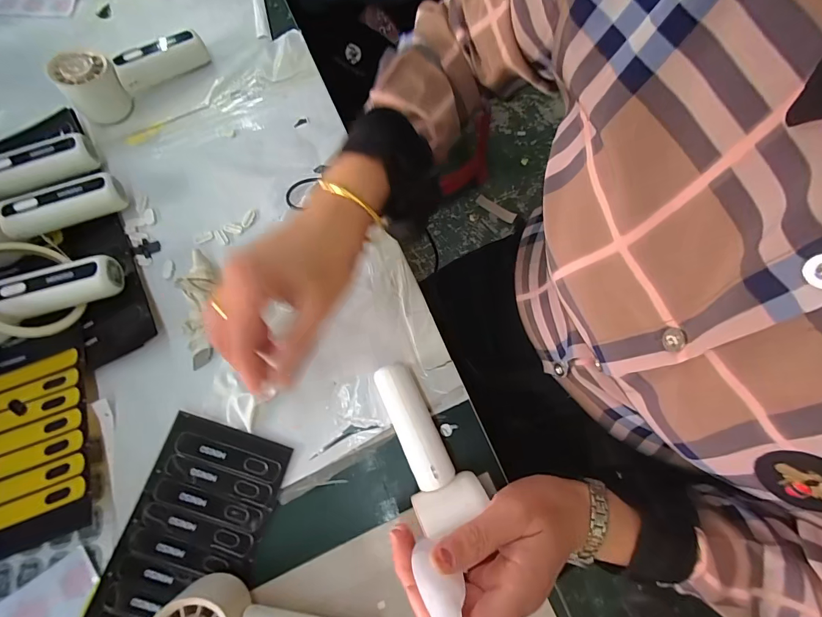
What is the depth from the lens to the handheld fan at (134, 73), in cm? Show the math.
Edge pixels: (53, 83), (210, 55)
Physical size across the line of sight ≈ 18.0 cm
Size in pixels = √((210 - 53)² + (83 - 55)²) = 159 px
Focal length ≈ 380 px
Depth = focal length · physical size / size in pixels = 380 · 18.0 / 159 = 43.0 cm
